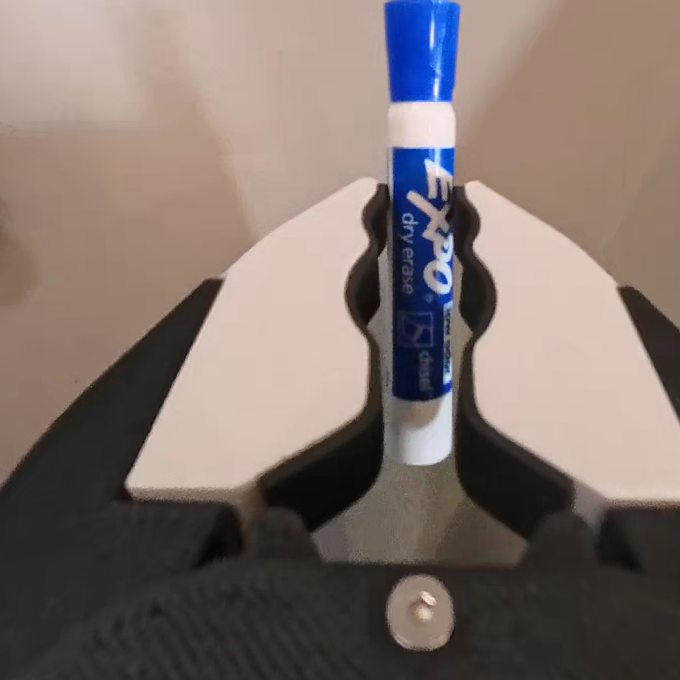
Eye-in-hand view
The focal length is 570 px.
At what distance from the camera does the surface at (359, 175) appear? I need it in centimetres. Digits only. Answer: 20.5
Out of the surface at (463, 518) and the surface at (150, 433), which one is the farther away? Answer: surface at (463, 518)
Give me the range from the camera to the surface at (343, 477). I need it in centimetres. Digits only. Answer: 7.8
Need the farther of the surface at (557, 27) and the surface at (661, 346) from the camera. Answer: surface at (557, 27)
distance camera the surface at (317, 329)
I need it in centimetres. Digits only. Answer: 8.9
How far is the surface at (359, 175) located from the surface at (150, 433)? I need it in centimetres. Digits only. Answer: 14.9
